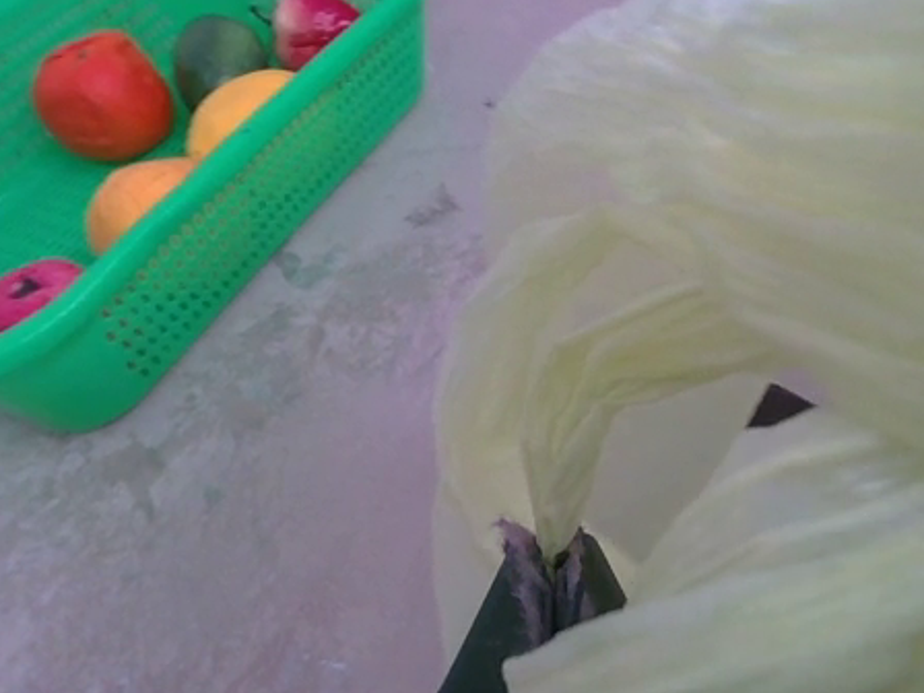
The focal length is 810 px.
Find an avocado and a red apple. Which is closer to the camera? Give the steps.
Avocado: at (215, 48), depth ≈ 48.3 cm
Red apple: at (34, 285), depth ≈ 35.4 cm
Comparison: 35.4 < 48.3
Closer: red apple
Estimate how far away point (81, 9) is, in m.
0.517
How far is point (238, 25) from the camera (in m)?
0.499
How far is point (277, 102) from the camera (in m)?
0.369
